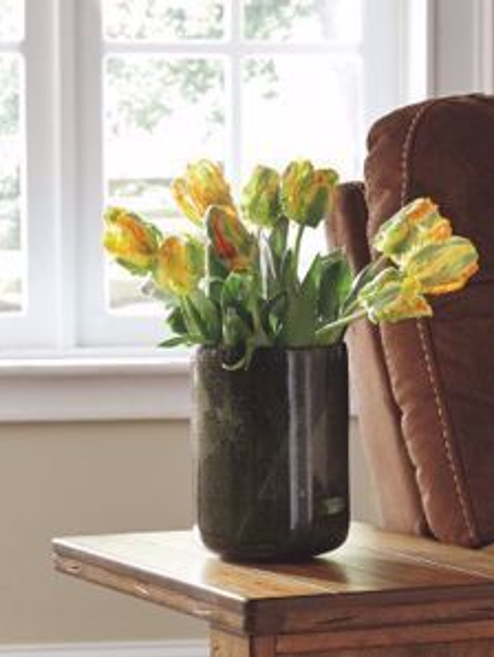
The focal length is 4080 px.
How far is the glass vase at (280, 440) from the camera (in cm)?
391.2
